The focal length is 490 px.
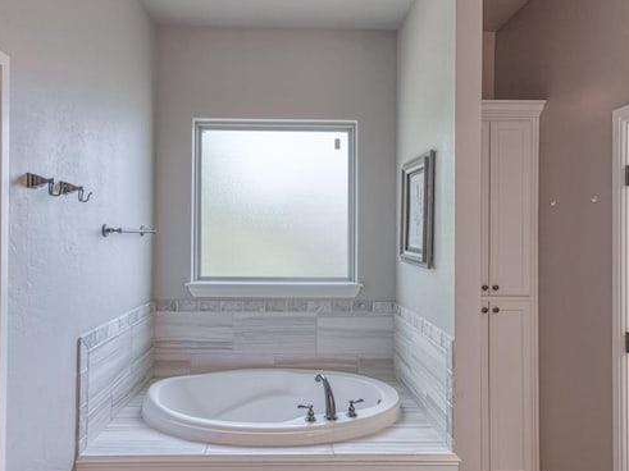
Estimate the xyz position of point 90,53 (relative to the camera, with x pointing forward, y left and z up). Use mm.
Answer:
(2018, 951, 774)

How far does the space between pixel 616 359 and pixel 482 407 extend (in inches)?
29.7

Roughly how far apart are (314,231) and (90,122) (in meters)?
1.58

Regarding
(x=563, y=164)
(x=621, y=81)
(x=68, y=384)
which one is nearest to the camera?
(x=68, y=384)

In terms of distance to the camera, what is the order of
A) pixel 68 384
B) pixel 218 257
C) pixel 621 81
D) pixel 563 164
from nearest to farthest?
pixel 68 384 < pixel 621 81 < pixel 563 164 < pixel 218 257

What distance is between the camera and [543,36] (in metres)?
2.88

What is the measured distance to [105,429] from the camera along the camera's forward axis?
2211mm

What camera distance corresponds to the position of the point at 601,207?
2390 mm

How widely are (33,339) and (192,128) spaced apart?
183 centimetres

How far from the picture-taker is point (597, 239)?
7.90 feet

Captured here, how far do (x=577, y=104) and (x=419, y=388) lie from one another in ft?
5.50

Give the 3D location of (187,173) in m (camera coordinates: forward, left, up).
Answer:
(3.08, 0.81, 0.40)

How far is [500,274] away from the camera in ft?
9.09

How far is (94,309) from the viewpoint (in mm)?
2101

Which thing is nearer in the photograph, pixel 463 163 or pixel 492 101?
pixel 463 163

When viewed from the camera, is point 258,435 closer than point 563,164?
Yes

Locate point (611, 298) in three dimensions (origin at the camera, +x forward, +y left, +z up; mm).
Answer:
(2310, -1364, -291)

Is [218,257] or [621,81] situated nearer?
[621,81]

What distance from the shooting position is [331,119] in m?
3.12

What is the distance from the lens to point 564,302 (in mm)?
2637

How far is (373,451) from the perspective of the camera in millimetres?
2083

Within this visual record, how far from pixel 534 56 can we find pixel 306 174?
60.8 inches

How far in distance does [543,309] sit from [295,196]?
5.27ft
